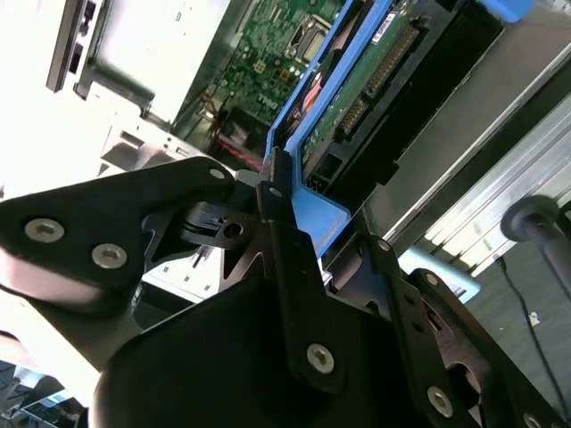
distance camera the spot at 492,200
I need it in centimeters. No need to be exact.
52 centimeters.
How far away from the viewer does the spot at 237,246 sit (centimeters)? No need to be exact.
11 centimeters.
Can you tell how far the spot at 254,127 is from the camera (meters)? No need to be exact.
0.38 meters.
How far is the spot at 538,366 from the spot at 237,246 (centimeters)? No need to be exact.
252 centimeters.
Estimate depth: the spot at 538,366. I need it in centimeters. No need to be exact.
198 centimeters.
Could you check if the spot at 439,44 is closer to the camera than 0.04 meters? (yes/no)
No.
